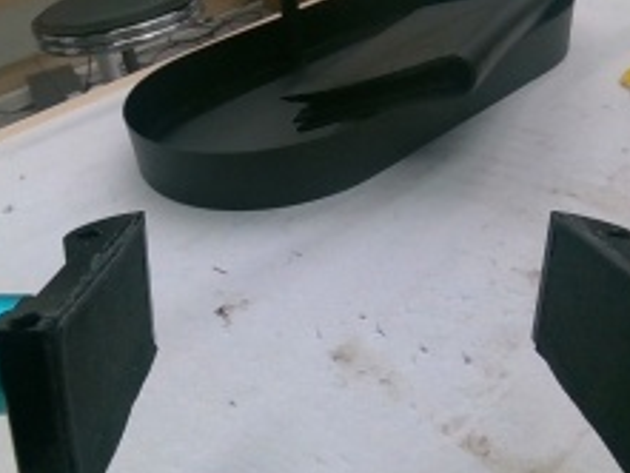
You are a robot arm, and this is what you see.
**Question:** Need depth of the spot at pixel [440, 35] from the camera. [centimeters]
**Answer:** 29.9

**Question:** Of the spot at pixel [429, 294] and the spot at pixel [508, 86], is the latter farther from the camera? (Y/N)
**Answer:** Y

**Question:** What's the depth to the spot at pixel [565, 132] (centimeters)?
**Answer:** 30.4

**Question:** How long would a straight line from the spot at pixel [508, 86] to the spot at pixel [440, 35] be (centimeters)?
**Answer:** 6.3

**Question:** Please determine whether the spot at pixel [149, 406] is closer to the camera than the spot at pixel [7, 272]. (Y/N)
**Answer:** Y

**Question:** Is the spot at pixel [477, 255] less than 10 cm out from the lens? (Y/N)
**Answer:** N

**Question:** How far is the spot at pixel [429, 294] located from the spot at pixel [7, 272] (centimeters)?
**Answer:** 18.3

